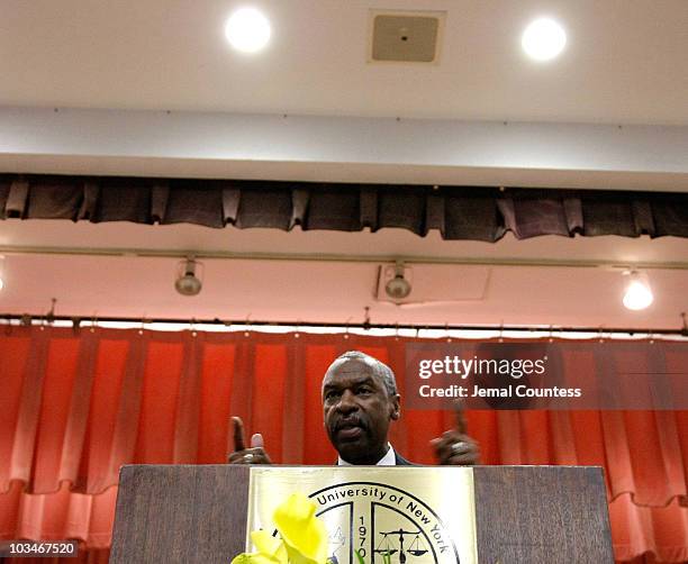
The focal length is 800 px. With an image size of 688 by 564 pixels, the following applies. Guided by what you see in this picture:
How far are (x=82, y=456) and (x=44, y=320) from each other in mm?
777

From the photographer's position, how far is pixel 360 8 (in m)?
2.43

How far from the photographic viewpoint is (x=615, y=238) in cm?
333

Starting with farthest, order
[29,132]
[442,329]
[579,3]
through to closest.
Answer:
[442,329] → [29,132] → [579,3]

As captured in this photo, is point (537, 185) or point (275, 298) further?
point (275, 298)

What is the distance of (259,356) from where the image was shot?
3.97 m

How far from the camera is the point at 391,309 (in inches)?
161

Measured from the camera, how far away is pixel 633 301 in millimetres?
3396

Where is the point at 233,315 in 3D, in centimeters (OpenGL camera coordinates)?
(-58, -17, -415)

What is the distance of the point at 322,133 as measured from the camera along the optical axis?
2.90m

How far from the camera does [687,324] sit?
4121 millimetres

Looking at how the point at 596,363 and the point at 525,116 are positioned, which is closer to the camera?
the point at 525,116

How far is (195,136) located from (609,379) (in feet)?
7.03

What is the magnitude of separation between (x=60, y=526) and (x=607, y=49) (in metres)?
3.00

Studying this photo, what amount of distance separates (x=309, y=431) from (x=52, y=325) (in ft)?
4.74

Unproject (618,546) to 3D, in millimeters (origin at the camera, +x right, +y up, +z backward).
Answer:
(1260, -1213, -3646)

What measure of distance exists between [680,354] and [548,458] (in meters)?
0.81

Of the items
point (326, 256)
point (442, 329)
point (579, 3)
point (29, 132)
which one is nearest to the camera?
point (579, 3)

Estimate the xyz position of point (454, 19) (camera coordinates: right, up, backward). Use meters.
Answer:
(0.34, 0.81, -2.46)

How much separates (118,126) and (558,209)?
1.66 metres

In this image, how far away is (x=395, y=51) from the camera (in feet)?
8.49

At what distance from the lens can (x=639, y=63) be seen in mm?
2637
